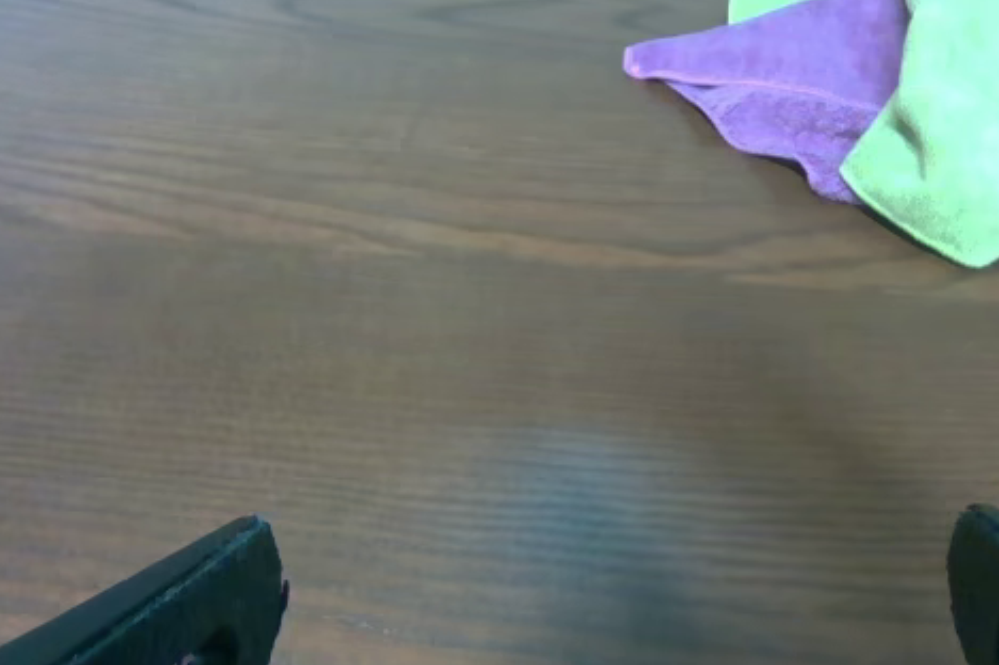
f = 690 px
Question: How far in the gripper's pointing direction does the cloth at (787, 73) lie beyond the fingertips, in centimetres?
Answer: Around 33.8 cm to go.

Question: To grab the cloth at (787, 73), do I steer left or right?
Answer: For the cloth at (787, 73), it's right.

